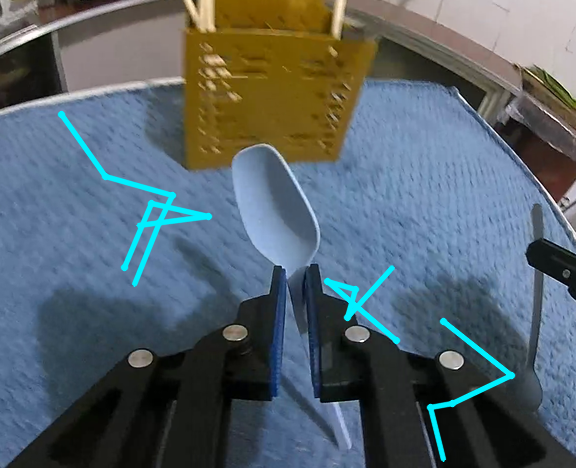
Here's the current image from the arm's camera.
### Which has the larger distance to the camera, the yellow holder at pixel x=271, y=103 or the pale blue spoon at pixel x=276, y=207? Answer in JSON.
{"value": "yellow holder"}

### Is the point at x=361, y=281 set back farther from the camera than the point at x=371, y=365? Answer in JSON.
{"value": true}

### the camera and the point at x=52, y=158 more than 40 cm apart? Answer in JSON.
{"value": false}

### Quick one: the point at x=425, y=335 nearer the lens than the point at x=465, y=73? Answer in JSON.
{"value": true}

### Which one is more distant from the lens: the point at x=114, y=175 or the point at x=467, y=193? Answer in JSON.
{"value": "point at x=467, y=193"}

